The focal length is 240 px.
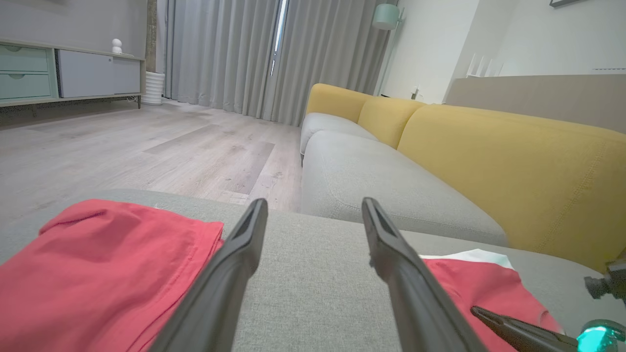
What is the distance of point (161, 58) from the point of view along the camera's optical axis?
3.072 meters

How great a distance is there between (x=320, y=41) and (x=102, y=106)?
2587 millimetres

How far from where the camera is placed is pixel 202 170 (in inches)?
54.41

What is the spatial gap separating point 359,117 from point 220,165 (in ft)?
5.690

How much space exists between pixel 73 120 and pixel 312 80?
102.95 inches

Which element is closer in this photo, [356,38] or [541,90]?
[541,90]

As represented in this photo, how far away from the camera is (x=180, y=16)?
9.712 ft

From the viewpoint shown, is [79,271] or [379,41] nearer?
[79,271]

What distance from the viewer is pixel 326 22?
10.134 ft

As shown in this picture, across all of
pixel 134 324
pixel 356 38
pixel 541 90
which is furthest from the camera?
pixel 356 38

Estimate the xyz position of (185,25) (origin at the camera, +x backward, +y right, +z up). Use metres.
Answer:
(-2.999, -1.648, 2.082)

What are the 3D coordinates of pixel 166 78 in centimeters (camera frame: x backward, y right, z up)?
(-319.8, -200.3, 148.1)

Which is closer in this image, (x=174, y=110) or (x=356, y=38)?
(x=174, y=110)

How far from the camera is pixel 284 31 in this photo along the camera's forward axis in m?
3.106

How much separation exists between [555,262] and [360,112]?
7.832 feet

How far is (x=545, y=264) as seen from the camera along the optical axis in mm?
454

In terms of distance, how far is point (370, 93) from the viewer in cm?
343.4

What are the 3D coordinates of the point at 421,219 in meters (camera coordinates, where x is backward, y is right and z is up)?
(-0.620, 0.281, -0.086)

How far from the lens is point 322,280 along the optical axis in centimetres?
26.9

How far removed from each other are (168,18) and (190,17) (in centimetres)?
27.5

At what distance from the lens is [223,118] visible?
9.395ft

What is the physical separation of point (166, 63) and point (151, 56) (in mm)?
647

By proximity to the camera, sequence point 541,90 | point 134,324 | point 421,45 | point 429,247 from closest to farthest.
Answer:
point 134,324
point 429,247
point 541,90
point 421,45
